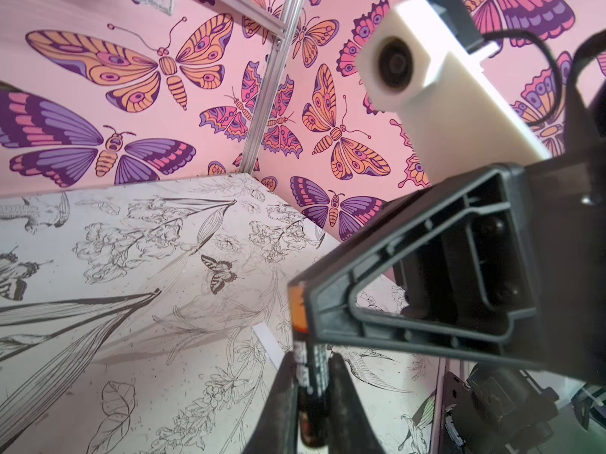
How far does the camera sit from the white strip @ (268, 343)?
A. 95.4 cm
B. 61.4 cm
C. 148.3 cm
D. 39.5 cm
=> D.
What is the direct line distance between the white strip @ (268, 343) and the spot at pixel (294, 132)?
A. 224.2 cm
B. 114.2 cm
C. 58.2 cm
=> C.
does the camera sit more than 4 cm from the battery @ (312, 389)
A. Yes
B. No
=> A.
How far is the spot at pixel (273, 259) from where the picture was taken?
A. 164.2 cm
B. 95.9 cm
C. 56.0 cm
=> C.
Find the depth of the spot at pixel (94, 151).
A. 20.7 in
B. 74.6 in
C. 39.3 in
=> A.
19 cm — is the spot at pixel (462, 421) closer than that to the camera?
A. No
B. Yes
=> A.
